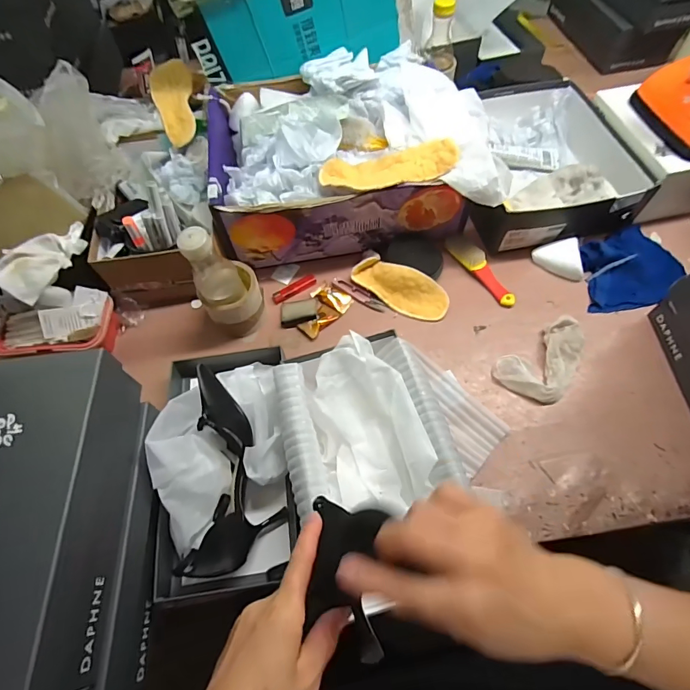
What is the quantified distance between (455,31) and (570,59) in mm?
367

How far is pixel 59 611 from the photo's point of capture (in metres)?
0.34

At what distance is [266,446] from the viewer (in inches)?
19.77

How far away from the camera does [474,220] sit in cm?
73.2

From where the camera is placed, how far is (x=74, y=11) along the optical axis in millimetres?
853

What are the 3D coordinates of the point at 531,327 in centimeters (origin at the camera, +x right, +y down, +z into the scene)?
(29.3, -2.8, 65.2)

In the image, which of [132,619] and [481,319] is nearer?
[132,619]

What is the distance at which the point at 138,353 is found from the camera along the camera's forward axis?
68.9 centimetres

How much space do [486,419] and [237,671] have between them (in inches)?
16.46

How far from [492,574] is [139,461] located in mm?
404

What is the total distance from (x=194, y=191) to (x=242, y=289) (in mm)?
217

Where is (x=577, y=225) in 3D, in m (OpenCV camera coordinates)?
(0.404, -0.208, 0.721)

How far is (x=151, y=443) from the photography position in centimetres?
46.2

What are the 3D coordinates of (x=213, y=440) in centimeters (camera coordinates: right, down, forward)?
(-17.1, 12.4, 53.8)

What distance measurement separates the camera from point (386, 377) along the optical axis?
50.4 cm

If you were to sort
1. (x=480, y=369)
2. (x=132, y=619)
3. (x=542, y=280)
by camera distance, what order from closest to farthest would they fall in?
(x=132, y=619), (x=480, y=369), (x=542, y=280)

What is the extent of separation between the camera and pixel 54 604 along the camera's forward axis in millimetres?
334

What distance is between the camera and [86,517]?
0.38 m

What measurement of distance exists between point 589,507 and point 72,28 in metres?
1.24

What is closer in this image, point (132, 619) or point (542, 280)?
point (132, 619)

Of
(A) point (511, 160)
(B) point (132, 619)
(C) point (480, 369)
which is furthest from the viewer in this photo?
(A) point (511, 160)

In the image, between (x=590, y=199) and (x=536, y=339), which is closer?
(x=536, y=339)

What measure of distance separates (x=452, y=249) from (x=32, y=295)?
2.101 ft
